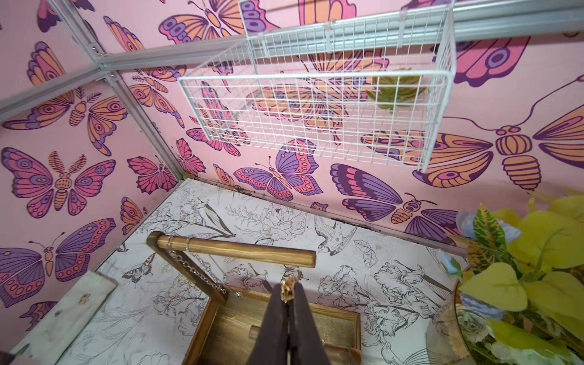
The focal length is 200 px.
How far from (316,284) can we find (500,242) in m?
0.325

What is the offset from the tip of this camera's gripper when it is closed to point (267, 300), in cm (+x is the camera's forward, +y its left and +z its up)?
(33.0, 4.0, -18.4)

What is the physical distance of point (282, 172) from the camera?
0.567 m

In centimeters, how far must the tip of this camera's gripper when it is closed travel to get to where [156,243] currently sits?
26.8

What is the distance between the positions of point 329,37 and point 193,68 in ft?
1.111

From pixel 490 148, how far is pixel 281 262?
1.155 ft

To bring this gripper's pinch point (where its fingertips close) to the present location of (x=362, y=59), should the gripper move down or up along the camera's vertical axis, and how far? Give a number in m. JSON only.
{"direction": "up", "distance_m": 0.219}

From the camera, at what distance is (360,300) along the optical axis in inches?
16.12

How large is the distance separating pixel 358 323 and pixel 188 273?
0.301 m

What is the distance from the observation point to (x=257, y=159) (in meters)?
0.581

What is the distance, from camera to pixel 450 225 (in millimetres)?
432

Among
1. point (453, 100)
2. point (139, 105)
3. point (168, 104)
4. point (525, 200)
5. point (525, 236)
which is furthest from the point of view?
point (139, 105)

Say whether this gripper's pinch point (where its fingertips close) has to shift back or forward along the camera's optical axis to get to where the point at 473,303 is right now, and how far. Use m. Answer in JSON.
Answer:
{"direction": "forward", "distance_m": 0.113}

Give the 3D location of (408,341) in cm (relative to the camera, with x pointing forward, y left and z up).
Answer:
(35.5, -21.0, -26.2)

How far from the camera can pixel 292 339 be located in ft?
0.230

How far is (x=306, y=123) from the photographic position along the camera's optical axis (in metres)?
0.431

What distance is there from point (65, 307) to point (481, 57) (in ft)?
3.099

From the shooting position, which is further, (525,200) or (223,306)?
(223,306)

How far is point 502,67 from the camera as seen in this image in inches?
9.92

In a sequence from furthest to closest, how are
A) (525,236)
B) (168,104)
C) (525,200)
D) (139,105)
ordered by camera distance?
(139,105)
(168,104)
(525,200)
(525,236)

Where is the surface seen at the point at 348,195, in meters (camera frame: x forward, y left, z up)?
(0.509, -0.154, -0.037)

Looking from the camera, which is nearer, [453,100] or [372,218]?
[453,100]

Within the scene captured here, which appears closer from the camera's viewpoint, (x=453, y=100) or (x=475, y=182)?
(x=453, y=100)

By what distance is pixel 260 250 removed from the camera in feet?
0.809

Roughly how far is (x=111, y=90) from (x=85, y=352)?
0.626m

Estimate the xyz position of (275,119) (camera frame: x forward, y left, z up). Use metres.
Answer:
(0.460, 0.025, 0.125)

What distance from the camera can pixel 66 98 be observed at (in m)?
0.531
